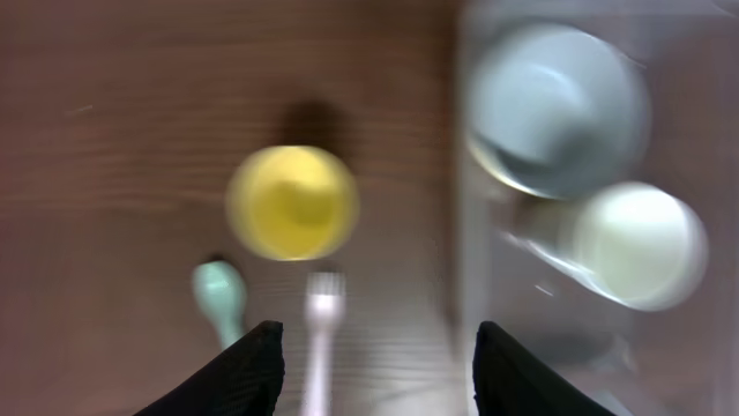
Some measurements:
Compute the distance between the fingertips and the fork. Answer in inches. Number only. 10.0
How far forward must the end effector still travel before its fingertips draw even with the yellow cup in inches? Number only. 6.8
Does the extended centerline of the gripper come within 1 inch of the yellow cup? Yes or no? No
